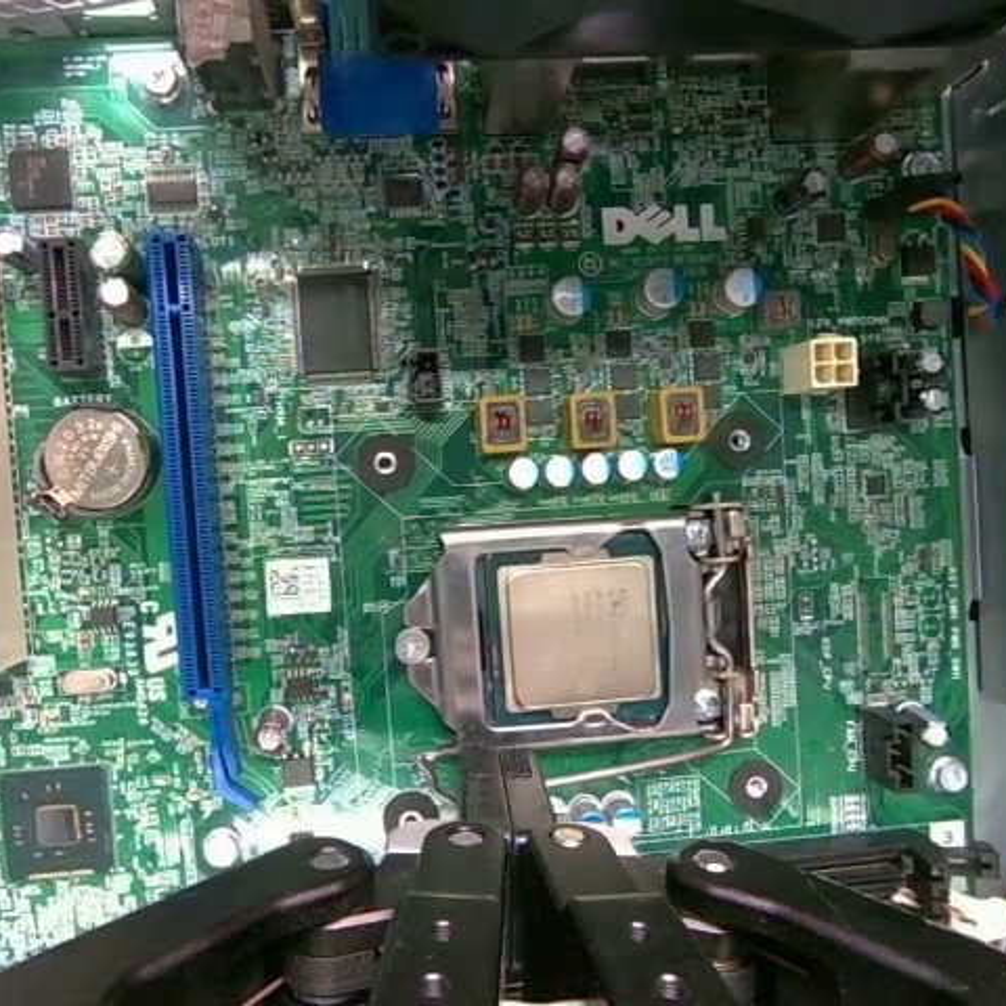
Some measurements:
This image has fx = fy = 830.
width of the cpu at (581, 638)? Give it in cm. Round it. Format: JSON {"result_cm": 3}
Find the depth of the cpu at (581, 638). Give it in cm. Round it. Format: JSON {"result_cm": 17}
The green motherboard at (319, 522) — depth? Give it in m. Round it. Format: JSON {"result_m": 0.17}
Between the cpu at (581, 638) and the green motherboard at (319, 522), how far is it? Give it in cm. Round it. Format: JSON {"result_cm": 6}
